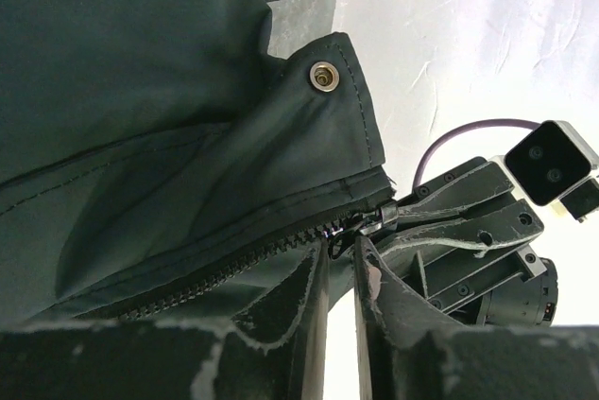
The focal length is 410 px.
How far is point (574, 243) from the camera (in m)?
0.617
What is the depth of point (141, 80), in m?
0.139
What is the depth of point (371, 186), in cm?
15.8
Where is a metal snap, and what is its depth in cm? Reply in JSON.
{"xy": [323, 75], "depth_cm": 15.3}
